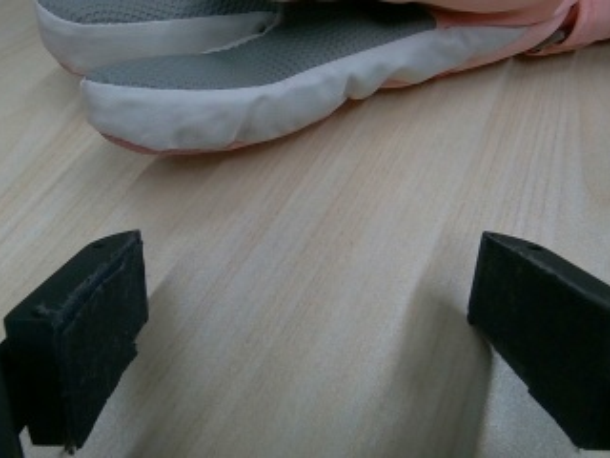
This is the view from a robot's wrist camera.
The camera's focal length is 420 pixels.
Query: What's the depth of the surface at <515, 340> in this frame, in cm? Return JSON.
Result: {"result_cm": 8}
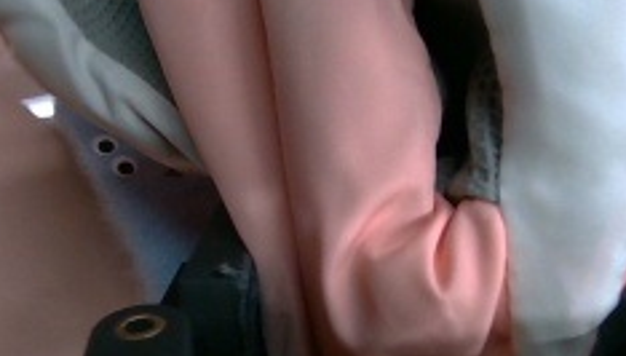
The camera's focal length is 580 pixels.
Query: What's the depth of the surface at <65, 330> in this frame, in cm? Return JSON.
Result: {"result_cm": 14}
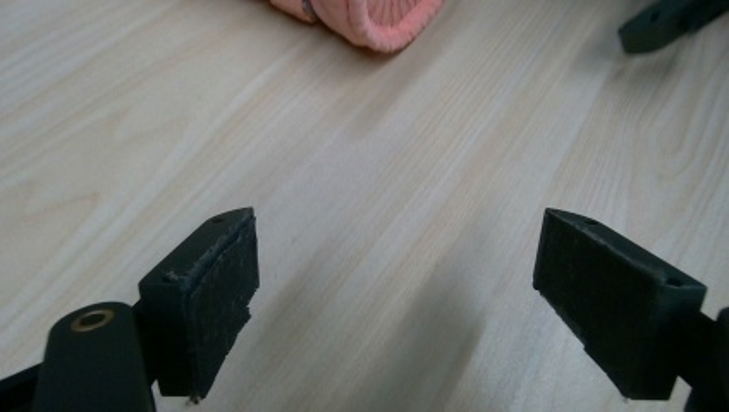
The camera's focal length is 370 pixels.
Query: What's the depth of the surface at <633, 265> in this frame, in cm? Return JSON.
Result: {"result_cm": 7}
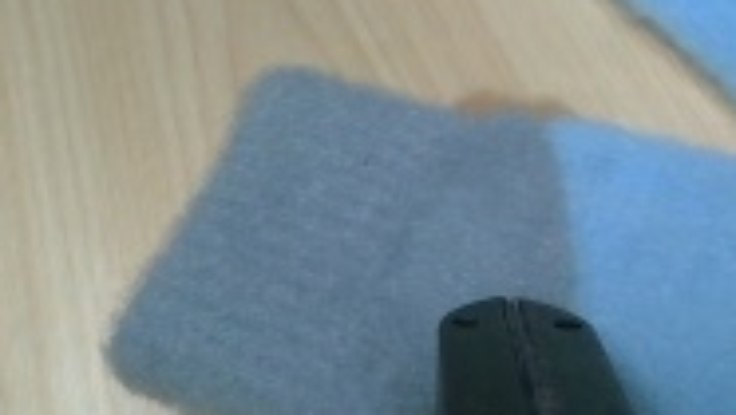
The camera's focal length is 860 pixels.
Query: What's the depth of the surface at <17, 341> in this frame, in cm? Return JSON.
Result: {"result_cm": 14}
